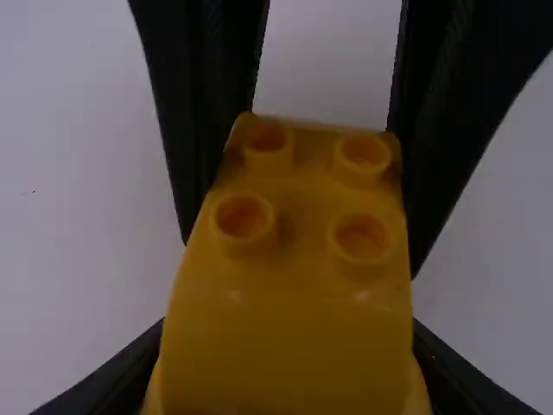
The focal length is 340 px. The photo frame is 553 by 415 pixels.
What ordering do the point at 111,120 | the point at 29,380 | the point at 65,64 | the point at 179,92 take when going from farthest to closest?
the point at 65,64, the point at 111,120, the point at 29,380, the point at 179,92

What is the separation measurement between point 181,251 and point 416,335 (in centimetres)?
8.1

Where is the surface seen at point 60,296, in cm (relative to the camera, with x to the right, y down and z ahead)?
(-7.3, 2.8, 10.9)

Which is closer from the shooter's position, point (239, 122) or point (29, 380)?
point (239, 122)

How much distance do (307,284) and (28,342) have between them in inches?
3.91

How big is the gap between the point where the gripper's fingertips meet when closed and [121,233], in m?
0.072

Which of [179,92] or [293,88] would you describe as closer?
[179,92]

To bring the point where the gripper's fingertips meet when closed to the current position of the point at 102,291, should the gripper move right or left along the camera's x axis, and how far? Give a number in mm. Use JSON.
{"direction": "left", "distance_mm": 60}

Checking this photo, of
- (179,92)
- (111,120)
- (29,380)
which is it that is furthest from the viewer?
(111,120)

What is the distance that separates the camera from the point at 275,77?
0.182 metres

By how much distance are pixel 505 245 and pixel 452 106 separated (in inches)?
4.02

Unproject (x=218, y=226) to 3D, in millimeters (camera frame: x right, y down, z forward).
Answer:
(-10, 2, 52)

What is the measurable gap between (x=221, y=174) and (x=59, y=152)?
12.7cm

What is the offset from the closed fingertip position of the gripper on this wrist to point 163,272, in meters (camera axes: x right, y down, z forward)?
(-0.041, -0.013, 0.020)

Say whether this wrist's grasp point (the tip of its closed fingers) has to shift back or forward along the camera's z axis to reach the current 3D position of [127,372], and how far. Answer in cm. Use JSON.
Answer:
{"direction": "back", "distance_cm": 3.4}

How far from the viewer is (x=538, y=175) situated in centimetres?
14.3

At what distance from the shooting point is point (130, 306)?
4.23 inches

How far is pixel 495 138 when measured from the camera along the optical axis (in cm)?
15.6

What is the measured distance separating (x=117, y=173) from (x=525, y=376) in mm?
160

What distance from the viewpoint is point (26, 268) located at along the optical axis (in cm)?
11.5

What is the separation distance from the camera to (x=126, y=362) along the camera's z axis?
6.4cm

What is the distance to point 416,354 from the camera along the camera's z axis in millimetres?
70

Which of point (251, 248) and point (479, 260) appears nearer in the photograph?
point (251, 248)

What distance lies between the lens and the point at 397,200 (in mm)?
58

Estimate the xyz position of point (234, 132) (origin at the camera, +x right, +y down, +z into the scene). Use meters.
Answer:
(-0.009, -0.015, 0.065)

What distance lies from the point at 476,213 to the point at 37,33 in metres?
0.266

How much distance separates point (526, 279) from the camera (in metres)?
0.114
